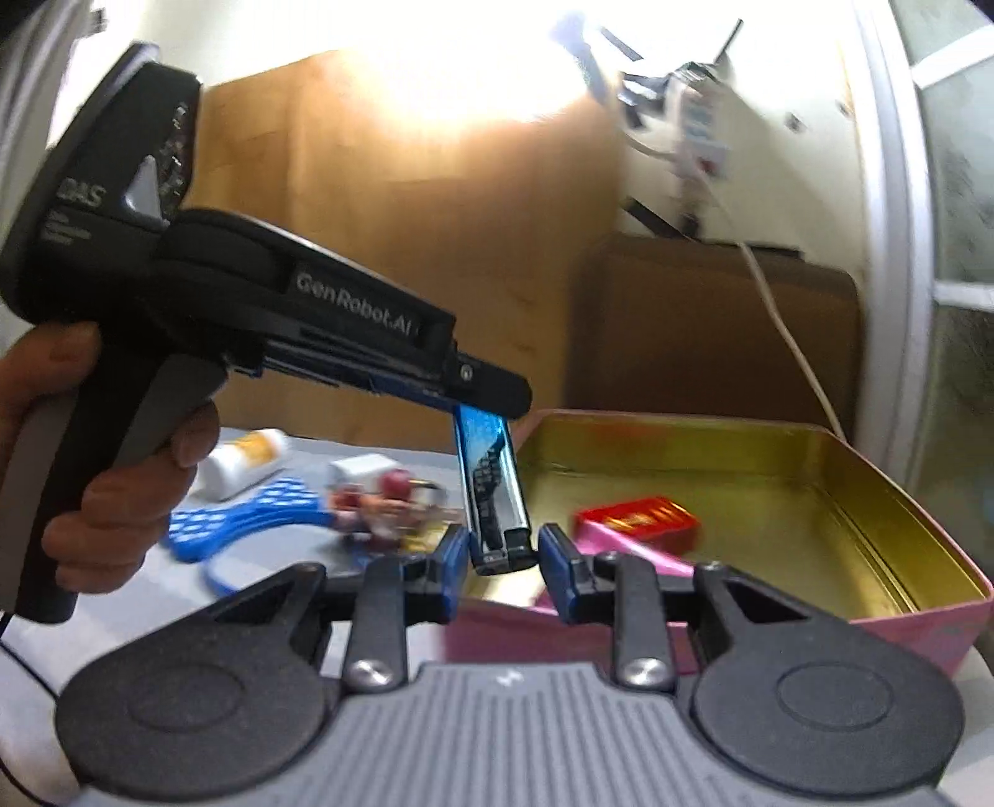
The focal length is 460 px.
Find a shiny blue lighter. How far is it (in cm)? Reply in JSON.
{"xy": [494, 491], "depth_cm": 14.2}
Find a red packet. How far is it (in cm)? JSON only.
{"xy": [640, 522], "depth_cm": 31.7}
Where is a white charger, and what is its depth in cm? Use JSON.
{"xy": [364, 469], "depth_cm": 41.4}
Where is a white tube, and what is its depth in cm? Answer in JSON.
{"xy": [246, 463], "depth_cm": 40.2}
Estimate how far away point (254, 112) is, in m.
0.469
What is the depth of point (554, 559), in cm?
11.2
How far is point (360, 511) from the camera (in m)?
0.302
